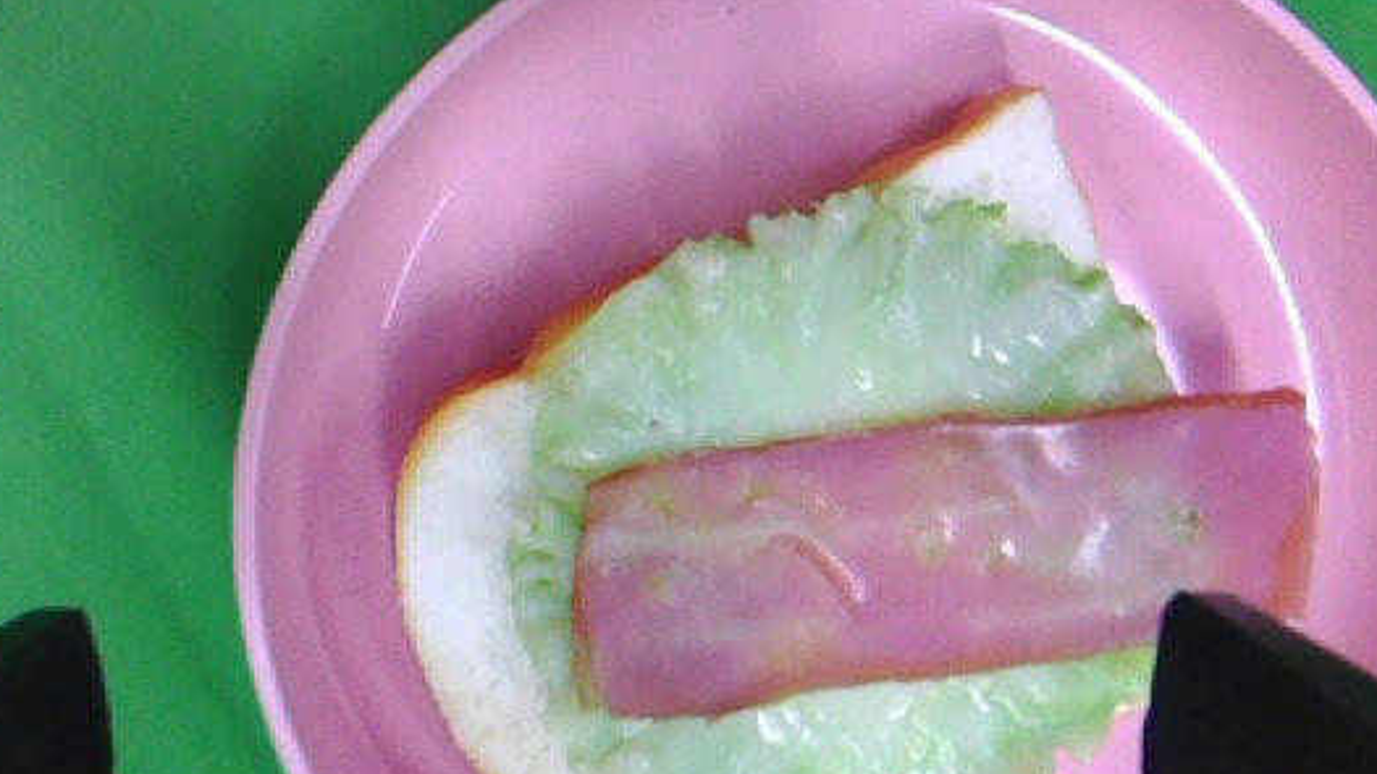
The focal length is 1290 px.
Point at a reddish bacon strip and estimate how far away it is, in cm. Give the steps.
Position in the image: (942, 547)
Opposite edges: (575, 601), (1313, 500)
Apparent size = √((1313 − 575)² + (601 − 500)²) = 745 px
Physical size ≈ 12.2 cm
Distance from the camera = focal length × physical size / apparent size = 1290 × 12.2 / 745 = 21.1 cm
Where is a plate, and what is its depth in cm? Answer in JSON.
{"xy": [712, 66], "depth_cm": 22.0}
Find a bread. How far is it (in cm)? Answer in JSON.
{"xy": [1003, 158], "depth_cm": 21.1}
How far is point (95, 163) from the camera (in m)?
0.220
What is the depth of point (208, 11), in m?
0.218
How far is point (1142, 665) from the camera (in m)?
0.219
